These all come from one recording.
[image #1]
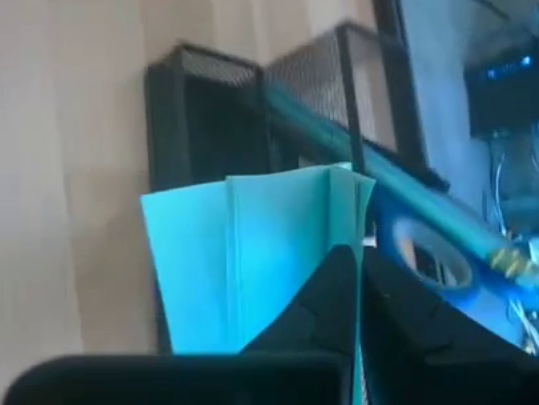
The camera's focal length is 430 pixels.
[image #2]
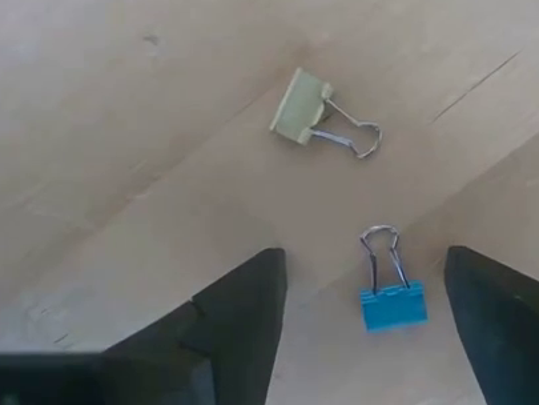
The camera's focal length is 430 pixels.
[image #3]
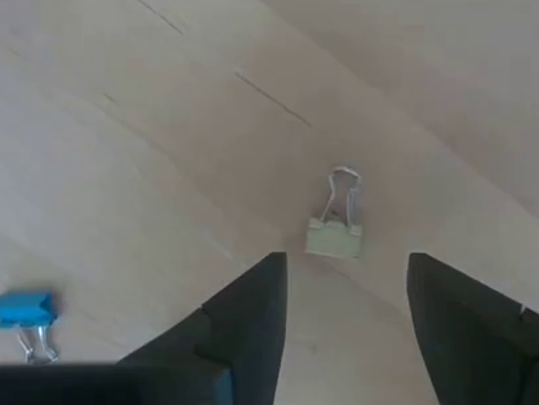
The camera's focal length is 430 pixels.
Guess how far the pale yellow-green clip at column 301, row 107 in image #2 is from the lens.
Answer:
It's about 8.6 centimeters away.
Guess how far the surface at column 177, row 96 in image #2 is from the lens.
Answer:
Somewhere near 9.1 centimeters.
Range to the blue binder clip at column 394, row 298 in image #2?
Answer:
9.4 centimeters or so.
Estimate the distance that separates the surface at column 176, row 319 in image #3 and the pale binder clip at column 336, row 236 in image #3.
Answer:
About 5.4 centimeters apart.
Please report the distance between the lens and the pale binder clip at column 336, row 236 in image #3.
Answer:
The pale binder clip at column 336, row 236 in image #3 sits about 11.9 centimeters away.
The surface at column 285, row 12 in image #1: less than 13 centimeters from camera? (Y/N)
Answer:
N
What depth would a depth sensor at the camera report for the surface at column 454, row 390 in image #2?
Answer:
Somewhere near 10.0 centimeters.
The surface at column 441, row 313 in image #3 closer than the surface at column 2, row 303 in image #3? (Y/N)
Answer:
Y
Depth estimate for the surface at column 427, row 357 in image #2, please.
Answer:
About 9.8 centimeters.
